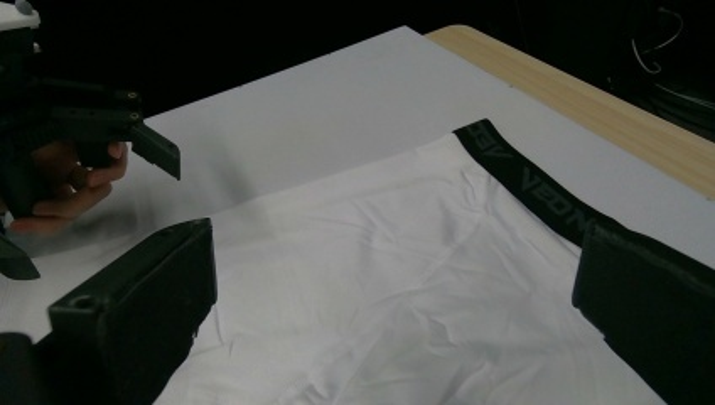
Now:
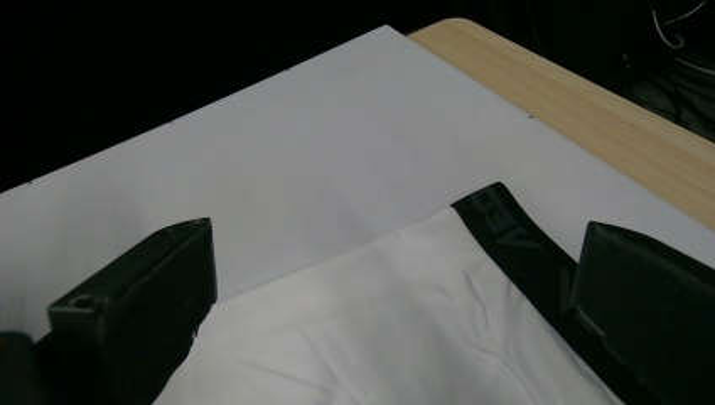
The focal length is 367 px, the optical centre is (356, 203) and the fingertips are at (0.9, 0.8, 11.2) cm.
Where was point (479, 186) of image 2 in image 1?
[472, 121]
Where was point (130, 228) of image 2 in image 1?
[218, 151]
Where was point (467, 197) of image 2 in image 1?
[464, 127]
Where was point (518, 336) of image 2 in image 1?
[495, 202]
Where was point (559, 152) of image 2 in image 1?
[530, 106]
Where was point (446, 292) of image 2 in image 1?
[447, 181]
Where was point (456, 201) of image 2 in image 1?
[456, 129]
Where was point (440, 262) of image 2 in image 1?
[444, 164]
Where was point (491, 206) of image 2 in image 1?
[479, 133]
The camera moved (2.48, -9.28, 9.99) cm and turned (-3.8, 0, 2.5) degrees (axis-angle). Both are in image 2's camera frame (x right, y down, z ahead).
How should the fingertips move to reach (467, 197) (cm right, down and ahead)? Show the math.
Same point in image 1: (464, 127)
Lens distortion: small
Without the rotation = (464, 127) rotated by (3.8, 0, -2.5) degrees = (462, 96)
Disparity in y = 96 - 197 = -101 px
Pixels from centre = 96 - 203 = -107 px
Depth = (focal length * move down - pixels from centre * move ahead) / disparity = (367 * (-9.28) - (-107) * 9.99) / (-101) = (-3405.76 - (-1068.93)) / (-101) = -2336.83 / (-101) = 23.1 cm
Right of the camera = (x - centre x) * depth / focal length = (467 - 356) * 23.1 / 367 = 7.0 cm
Down from the camera = (y - centre y) * depth / focal length = (197 - 203) * 23.1 / 367 = -0.4 cm
Offset = (right, down, depth) - fingertips = (7.0, -0.4, 23.1) - (0.9, 0.8, 11.2) = (6.1, -1.2, 11.9) cm
Between the fingers? no
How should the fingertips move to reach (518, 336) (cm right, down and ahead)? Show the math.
Same point in image 1: (495, 202)
Lens distortion: small
Without the rotation = (495, 202) rotated by (3.8, 0, -2.5) degrees = (495, 172)
Disparity in y = 172 - 336 = -164 px
Pixels from centre = 172 - 203 = -31 px
Depth = (focal length * move down - pixels from centre * move ahead) / disparity = (367 * (-9.28) - (-31) * 9.99) / (-164) = (-3405.76 - (-309.69)) / (-164) = -3096.07 / (-164) = 18.9 cm
Right of the camera = (x - centre x) * depth / focal length = (518 - 356) * 18.9 / 367 = 8.3 cm
Down from the camera = (y - centre y) * depth / focal length = (336 - 203) * 18.9 / 367 = 6.8 cm
Offset = (right, down, depth) - fingertips = (8.3, 6.8, 18.9) - (0.9, 0.8, 11.2) = (7.4, 6.0, 7.7) cm
Between the fingers? no
